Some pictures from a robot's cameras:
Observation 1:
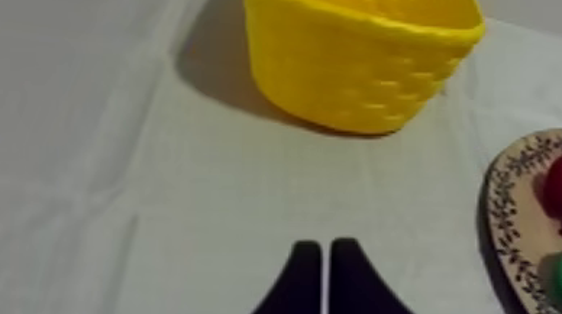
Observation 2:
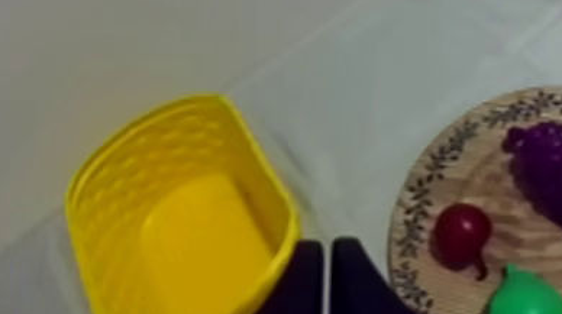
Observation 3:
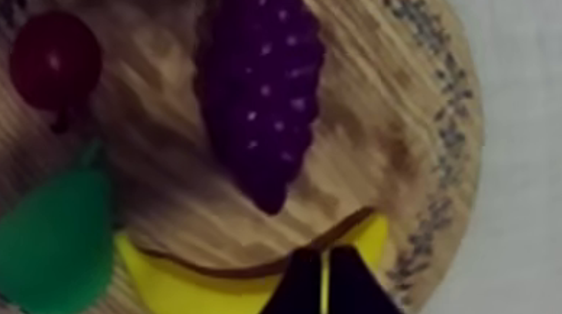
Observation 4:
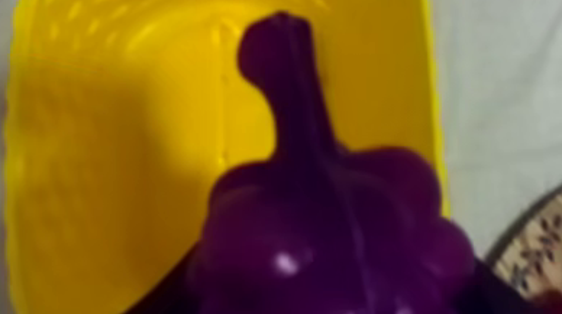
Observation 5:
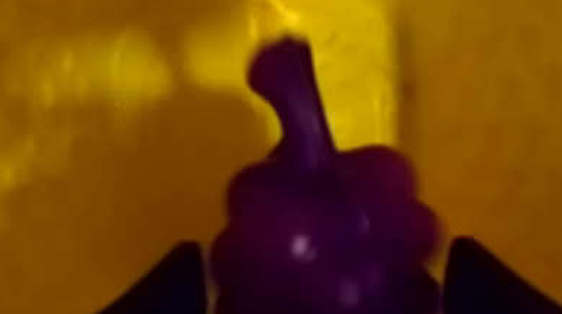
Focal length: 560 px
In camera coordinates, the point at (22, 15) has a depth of 6.5 inches.
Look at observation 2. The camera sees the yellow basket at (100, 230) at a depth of 21.2 inches.
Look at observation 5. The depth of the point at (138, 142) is 9.0 inches.
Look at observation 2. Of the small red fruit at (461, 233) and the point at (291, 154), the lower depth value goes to the small red fruit at (461, 233).
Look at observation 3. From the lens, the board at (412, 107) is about 12.8 inches away.
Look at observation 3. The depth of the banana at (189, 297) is 11.6 inches.
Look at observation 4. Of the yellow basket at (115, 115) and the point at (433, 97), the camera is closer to the point at (433, 97).
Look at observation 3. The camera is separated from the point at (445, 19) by 12.4 inches.
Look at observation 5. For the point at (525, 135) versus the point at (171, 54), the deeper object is the point at (171, 54).
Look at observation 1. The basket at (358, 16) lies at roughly 14.4 inches from the camera.
